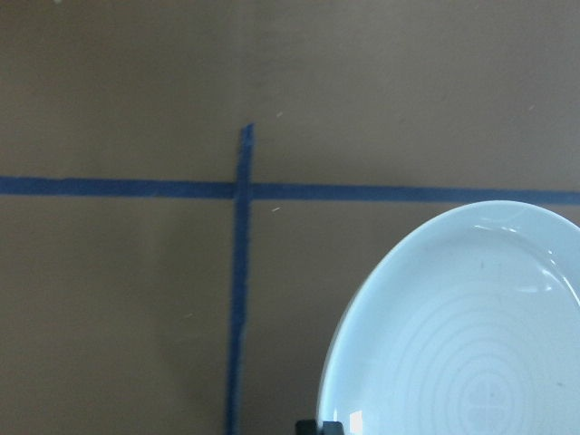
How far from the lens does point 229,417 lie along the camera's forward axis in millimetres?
235

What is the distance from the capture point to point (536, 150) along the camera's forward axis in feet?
0.981

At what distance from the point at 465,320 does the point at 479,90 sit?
0.571ft

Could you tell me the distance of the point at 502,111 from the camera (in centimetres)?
29.5

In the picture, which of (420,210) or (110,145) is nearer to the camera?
(110,145)

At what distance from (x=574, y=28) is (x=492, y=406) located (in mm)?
287

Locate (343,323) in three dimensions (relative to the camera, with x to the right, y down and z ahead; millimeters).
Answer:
(22, 43, 177)

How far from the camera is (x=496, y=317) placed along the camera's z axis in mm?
202

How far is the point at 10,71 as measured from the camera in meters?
0.226

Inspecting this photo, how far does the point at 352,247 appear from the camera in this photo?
26.1cm

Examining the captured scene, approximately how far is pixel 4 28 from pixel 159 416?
0.743 ft

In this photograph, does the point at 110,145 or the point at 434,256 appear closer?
the point at 434,256

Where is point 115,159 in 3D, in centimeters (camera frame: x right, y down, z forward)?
(-9.7, -3.4, 23.4)

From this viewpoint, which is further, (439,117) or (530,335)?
(439,117)

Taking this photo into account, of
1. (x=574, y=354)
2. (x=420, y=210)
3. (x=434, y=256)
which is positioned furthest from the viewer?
(x=420, y=210)

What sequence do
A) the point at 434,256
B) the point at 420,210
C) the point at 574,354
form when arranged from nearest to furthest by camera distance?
the point at 434,256, the point at 574,354, the point at 420,210

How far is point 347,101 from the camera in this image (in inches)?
10.58

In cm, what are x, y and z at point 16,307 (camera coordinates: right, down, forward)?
(-14.1, 4.5, 21.7)

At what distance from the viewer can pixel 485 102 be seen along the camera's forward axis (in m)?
0.292

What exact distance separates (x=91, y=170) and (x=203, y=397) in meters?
0.139

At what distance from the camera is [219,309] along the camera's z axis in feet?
0.786

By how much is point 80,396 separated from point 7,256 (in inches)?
3.24

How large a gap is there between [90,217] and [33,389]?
0.093m
